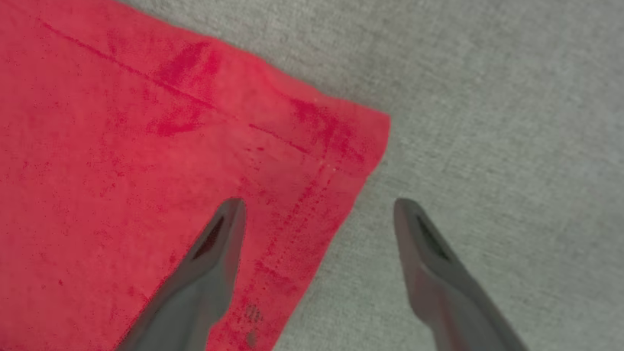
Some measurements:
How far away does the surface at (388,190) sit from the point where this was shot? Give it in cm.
~13.3 centimeters

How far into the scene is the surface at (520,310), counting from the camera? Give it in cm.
~14.5 centimeters

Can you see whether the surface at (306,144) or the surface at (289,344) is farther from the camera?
the surface at (289,344)

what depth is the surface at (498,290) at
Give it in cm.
~14.3 centimeters

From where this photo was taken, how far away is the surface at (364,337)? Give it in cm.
~14.5 centimeters

